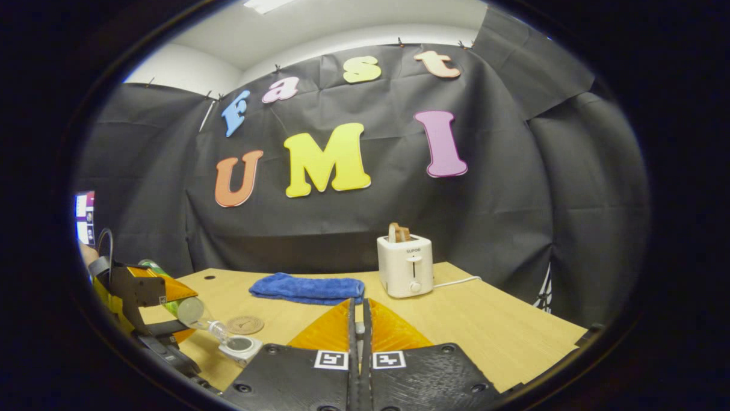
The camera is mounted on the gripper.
Q1. does point (402,311) exceed 0.7 meters in distance from the camera
A1. No.

Q2. Camera distance of point (272,208), in m?
A2. Roughly 0.726 meters.

Q3. Between point (334,219) and point (426,325), which is further from where the shot was taken?
A3. Point (334,219).

Q4. Depth of point (289,133) from the viewer, in m?
A4. Roughly 0.776 meters.

Q5. Depth to point (257,212), please. In m, please.
A5. Roughly 0.729 meters.

Q6. Say the depth of point (325,196). In m, please.
A6. Roughly 0.709 meters.

Q7. Give me the direct distance from point (402,311) to point (334,219). In m, please.
A7. Roughly 0.433 meters.

